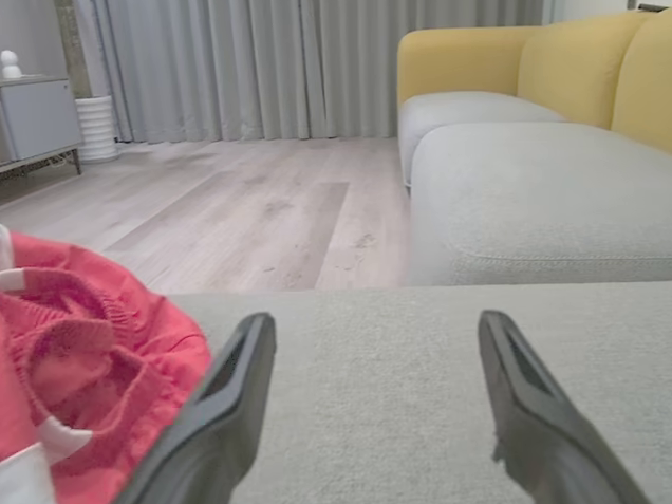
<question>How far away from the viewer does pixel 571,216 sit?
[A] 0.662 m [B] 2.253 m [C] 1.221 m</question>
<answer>A</answer>
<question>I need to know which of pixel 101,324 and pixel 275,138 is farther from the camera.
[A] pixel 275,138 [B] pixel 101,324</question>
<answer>A</answer>
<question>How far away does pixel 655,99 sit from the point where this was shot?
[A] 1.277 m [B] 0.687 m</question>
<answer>A</answer>
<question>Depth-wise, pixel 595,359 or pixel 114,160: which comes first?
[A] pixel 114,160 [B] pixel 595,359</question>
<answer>B</answer>
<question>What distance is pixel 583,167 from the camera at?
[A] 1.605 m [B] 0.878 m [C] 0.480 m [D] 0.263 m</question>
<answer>B</answer>
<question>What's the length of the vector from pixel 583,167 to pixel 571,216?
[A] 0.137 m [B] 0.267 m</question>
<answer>B</answer>
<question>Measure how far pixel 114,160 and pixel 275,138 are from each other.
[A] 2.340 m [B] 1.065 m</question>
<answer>B</answer>
